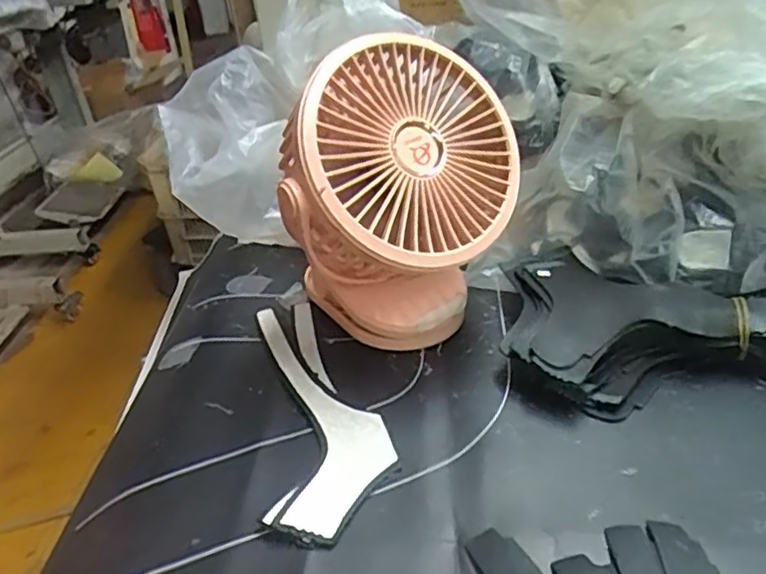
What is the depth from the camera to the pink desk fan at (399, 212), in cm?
37.6
